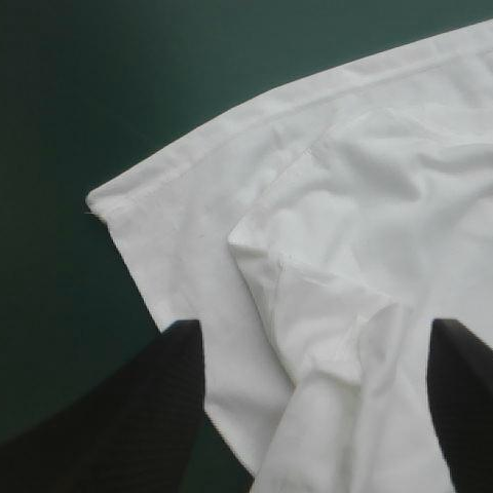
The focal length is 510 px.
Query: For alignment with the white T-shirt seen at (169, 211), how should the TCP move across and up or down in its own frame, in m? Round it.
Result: 0.09 m left, 0.04 m down
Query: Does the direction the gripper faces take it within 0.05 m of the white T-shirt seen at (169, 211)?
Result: No
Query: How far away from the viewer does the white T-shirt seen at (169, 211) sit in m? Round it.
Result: 0.33 m
